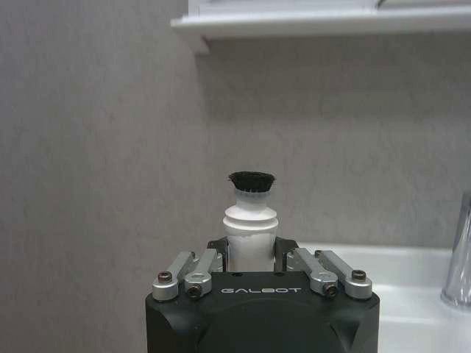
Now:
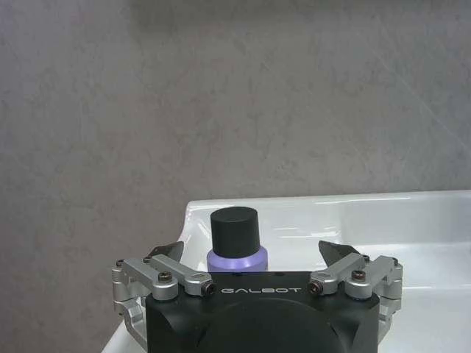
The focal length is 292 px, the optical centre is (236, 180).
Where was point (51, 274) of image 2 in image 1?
[120, 287]
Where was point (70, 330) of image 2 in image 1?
[127, 332]
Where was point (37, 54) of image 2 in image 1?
[134, 128]
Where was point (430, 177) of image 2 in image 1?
[413, 237]
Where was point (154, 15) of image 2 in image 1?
[221, 109]
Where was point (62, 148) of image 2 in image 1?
[142, 194]
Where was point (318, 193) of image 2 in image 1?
[329, 242]
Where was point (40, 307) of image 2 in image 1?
[107, 312]
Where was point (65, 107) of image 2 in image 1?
[148, 165]
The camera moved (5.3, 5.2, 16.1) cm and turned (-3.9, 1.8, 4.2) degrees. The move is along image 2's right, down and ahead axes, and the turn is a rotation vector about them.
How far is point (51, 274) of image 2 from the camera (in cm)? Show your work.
Same point in image 1: (120, 287)
Lens distortion: small
Corrected for the turn = (120, 287) rotated by (3.9, -1.8, -4.2) degrees = (119, 275)
Disparity in x = 119 - 51 = 68 px
Pixels from centre = 119 - 236 = -117 px
Depth = (focal length * move right - pixels from centre * move ahead) / disparity = (292 * 5.3 - (-117) * 16.1) / 68 = (1547.6 - (-1883.7)) / 68 = 3431.3 / 68 = 50.5 cm
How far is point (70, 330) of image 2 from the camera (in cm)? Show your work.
Same point in image 1: (127, 332)
Lens distortion: small
Corrected for the turn = (127, 332) rotated by (3.9, -1.8, -4.2) degrees = (131, 317)
Disparity in x = 131 - 70 = 61 px
Pixels from centre = 131 - 236 = -105 px
Depth = (focal length * move right - pixels from centre * move ahead) / disparity = (292 * 5.3 - (-105) * 16.1) / 61 = (1547.6 - (-1690.5)) / 61 = 3238.1 / 61 = 53.1 cm
